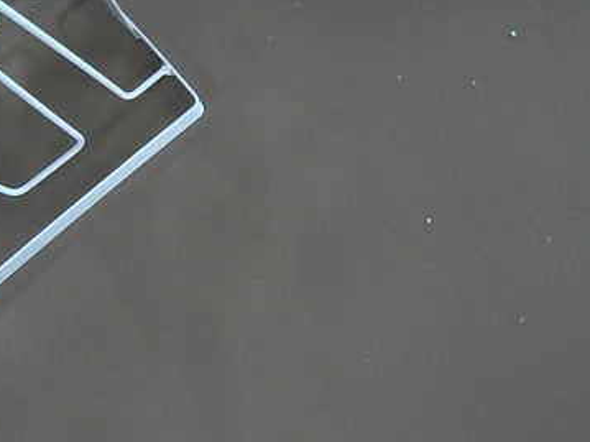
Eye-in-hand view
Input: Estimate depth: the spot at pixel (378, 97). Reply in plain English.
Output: Close to 39.2 cm.
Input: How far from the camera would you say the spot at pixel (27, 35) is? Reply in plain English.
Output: Approximately 40.9 cm.
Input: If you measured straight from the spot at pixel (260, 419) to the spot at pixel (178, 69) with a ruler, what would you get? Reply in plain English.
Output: Around 18.2 cm, point to point.
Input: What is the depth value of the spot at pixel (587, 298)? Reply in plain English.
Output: About 36.8 cm.
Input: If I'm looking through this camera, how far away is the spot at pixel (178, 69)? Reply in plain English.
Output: About 40.1 cm from the camera.
